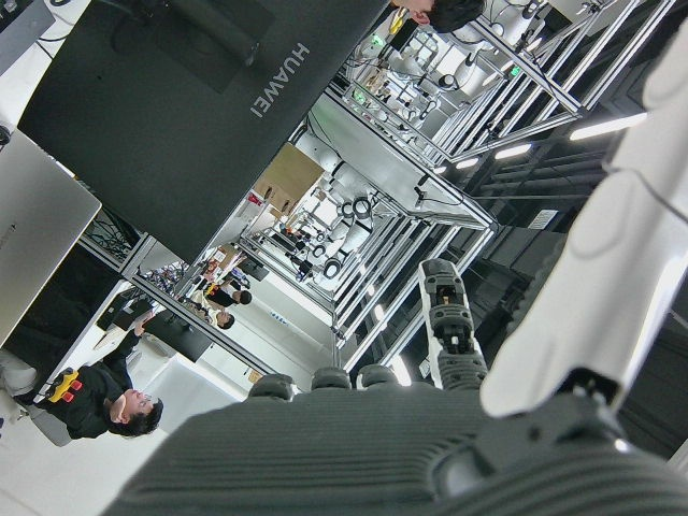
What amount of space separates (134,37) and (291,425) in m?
0.69

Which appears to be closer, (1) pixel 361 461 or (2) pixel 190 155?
(1) pixel 361 461

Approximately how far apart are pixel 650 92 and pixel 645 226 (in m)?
0.06

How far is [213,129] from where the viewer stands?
647 millimetres

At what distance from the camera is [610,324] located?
0.08 metres

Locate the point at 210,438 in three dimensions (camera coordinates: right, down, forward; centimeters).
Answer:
(-2.7, 3.6, 10.1)

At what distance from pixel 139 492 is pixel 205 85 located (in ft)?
2.07

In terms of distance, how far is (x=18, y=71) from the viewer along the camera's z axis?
773 millimetres

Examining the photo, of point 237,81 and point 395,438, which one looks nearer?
point 395,438

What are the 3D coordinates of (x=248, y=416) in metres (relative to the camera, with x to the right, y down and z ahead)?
(-0.021, 0.033, 0.107)

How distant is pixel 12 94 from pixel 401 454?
0.94m

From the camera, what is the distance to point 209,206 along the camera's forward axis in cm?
65.7

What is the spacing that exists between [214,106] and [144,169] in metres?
0.12

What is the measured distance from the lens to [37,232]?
2.730 ft

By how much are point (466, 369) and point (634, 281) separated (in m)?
0.12

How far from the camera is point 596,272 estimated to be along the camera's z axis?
8.4cm

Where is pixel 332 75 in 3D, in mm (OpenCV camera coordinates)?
(-16, -239, 641)

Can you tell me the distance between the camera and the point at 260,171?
25.74 inches

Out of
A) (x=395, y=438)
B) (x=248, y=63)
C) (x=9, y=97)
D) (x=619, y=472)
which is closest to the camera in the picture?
(x=619, y=472)

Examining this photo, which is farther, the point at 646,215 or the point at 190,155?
the point at 190,155

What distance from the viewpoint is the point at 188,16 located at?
0.57 metres

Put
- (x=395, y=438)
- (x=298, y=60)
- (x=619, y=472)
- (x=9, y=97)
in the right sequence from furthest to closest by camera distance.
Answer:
(x=9, y=97), (x=298, y=60), (x=395, y=438), (x=619, y=472)

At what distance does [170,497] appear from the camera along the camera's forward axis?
8.8 centimetres
